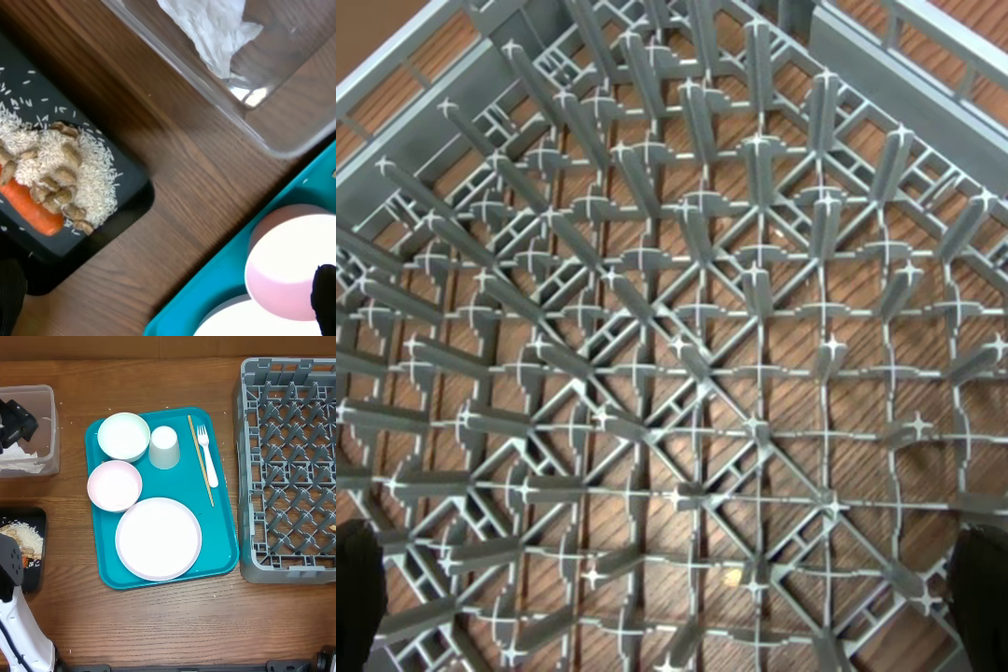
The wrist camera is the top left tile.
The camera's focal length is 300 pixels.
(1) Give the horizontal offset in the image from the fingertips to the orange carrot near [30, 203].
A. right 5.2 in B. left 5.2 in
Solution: B
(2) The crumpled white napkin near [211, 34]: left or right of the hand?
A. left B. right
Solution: B
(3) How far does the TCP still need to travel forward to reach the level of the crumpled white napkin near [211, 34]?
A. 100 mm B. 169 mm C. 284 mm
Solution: B
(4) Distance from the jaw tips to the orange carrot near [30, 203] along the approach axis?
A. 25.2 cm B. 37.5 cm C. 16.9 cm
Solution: C
